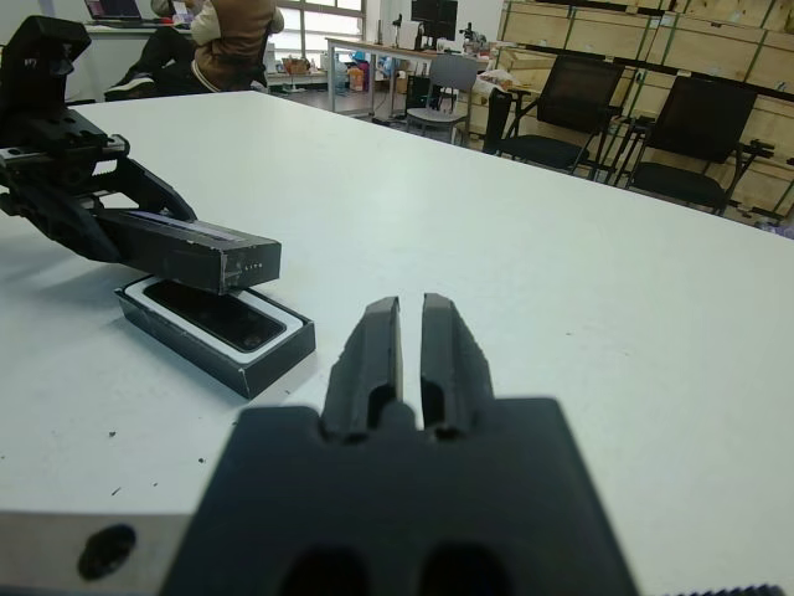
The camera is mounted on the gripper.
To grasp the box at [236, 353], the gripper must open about 4.4 cm.
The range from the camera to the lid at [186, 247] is 19.8 cm.
